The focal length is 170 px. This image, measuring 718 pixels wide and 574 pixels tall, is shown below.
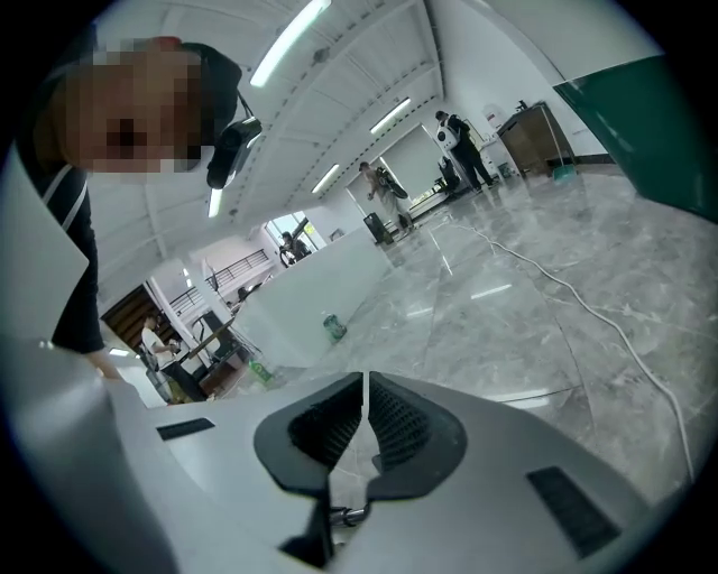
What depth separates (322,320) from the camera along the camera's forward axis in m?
1.12

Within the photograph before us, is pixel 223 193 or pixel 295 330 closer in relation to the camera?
pixel 295 330

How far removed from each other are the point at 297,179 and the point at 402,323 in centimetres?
499.0

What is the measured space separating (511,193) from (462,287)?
177.5 centimetres

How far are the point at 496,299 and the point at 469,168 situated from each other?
3.33 metres

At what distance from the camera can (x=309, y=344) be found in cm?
100.4

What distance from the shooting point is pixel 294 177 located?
12.654 feet

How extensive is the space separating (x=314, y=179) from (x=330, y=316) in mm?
5169

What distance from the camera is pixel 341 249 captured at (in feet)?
4.86

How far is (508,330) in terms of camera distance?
39.6 cm

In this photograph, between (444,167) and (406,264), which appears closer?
(406,264)

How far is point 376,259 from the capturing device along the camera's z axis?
6.071 feet

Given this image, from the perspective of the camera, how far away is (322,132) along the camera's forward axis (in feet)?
9.38

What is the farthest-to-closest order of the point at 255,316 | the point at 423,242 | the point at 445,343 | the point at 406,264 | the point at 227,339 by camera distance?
the point at 227,339 → the point at 423,242 → the point at 406,264 → the point at 255,316 → the point at 445,343

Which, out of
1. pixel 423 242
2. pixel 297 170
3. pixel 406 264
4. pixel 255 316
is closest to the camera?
pixel 255 316

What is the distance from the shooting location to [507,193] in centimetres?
148.1

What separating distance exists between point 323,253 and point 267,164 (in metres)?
3.05

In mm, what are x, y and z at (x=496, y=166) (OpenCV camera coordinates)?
(2684, -2483, 2456)

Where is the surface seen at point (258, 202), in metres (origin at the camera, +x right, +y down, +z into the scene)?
(-2.749, -2.266, 3.740)

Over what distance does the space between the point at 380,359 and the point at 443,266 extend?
0.72 metres

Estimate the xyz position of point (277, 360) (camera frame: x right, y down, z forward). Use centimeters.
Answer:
(-70.8, 59.0, 124.9)

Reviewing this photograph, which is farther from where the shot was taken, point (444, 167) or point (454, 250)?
point (444, 167)

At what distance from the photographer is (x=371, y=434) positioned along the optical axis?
39.7 centimetres
